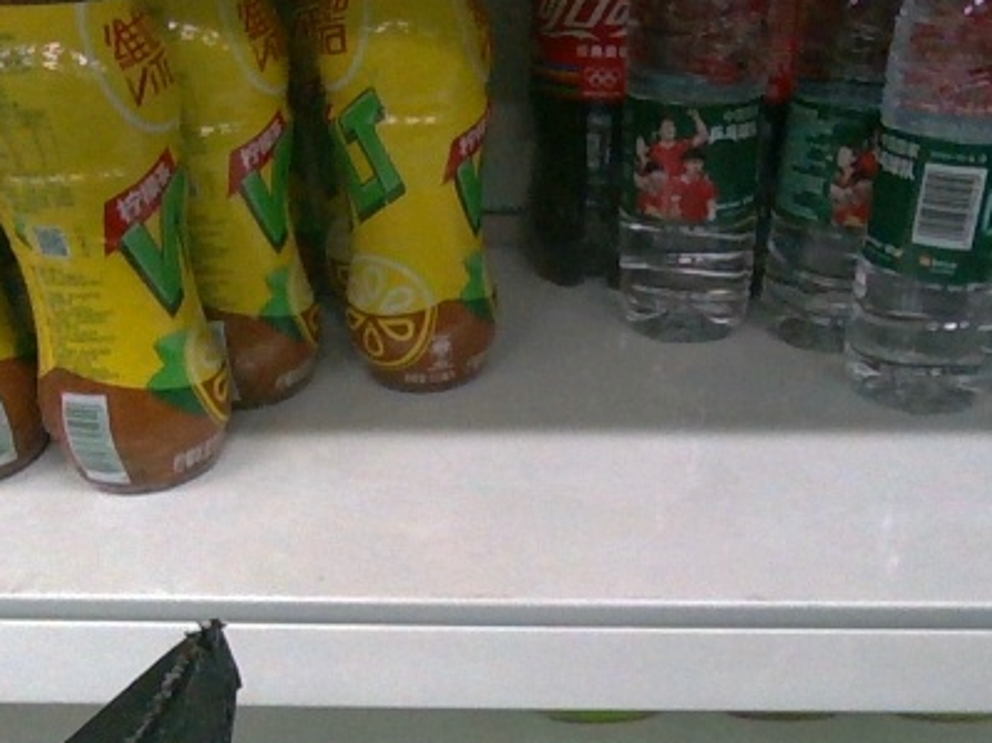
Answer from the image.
how much left or right till im lined up with the bottle at (970, 98)
Measure in cm. Leave out the unit. Use signs: + is right.
14.5
What is the remaining forward travel for the fingers to reach the dark green label at (955, 205)? Measure in cm. Leave out the unit.
29.3
How far does the dark green label at (955, 205) sit to either side of the jaws? Measure in cm. Leave out the unit. Positive means right.
14.6
How far does the hand have to reach forward to get level with the bottle at (970, 98)? Measure in cm. Leave out the unit.
29.8
